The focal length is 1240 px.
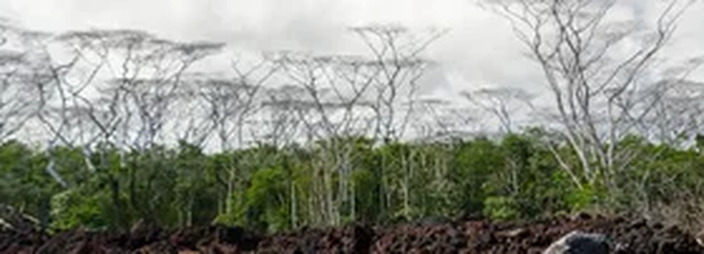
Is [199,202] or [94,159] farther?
[94,159]

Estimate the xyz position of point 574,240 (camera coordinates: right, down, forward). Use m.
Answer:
(1.49, 0.76, 8.24)

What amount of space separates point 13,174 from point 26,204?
16.6 ft

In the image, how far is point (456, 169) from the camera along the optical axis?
113 feet

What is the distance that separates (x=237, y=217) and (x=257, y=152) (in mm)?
10223

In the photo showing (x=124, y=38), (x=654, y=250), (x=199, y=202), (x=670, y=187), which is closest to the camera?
(x=654, y=250)

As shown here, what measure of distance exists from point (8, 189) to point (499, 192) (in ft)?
41.8

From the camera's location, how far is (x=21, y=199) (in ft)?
108

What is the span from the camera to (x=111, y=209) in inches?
1132

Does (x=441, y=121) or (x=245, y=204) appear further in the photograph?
(x=441, y=121)

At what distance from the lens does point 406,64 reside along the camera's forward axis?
41220 mm

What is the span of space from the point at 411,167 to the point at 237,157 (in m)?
7.84

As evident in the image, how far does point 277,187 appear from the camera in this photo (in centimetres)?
3145

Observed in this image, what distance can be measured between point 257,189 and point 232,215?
1008 mm

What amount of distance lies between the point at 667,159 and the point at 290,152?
12.1 metres

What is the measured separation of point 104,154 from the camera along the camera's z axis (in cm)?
4290

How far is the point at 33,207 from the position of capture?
3280 cm

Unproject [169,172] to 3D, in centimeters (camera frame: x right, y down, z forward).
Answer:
(-527, 132, 3716)

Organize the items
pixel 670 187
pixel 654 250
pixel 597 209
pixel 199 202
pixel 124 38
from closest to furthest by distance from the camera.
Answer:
pixel 654 250
pixel 597 209
pixel 670 187
pixel 199 202
pixel 124 38

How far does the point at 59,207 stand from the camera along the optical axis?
93.9ft

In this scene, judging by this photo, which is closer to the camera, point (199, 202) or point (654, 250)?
point (654, 250)

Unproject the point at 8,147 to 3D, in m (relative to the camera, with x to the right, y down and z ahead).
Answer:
(-11.37, 0.68, 43.19)

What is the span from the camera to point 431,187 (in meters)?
31.1
